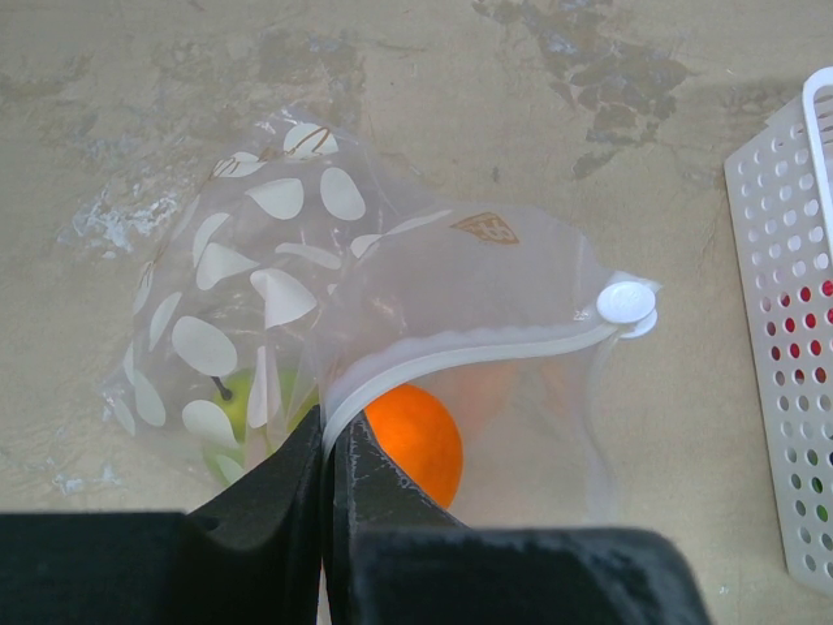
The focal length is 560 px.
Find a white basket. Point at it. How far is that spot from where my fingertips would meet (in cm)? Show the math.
Where the fingertips would meet: pixel (337, 409), depth ~ 14.8 cm
White basket: pixel (820, 172), depth ~ 28.5 cm
Ahead = object depth - fingertip depth = 28.5 - 14.8 = 13.7 cm
Right of the fingertips ~ 24.2 cm
Down from the fingertips ~ -9.9 cm
Straight-line distance = sqrt(ahead**2 + right**2 + down**2) = sqrt(13.7**2 + 24.2**2 + (-9.9)**2) = 29.5 cm
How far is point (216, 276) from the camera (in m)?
0.237
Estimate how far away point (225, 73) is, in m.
0.380
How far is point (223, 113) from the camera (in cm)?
37.5
